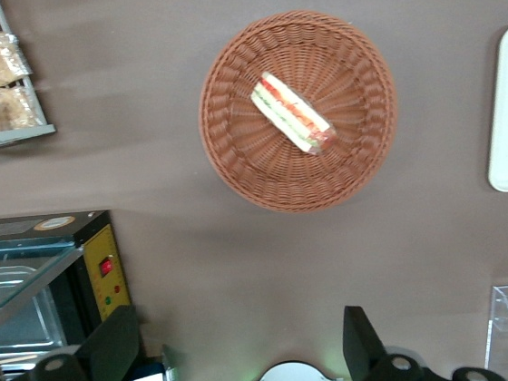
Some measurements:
Query: To find the black sealing machine near (x=40, y=286) in a copy of this photo flipped top-to-bottom, should you look on the left or right?
Result: left
Query: Suppose the left side of the image were blacked out. Would the part of the black sealing machine near (x=40, y=286) be hidden?
Result: yes
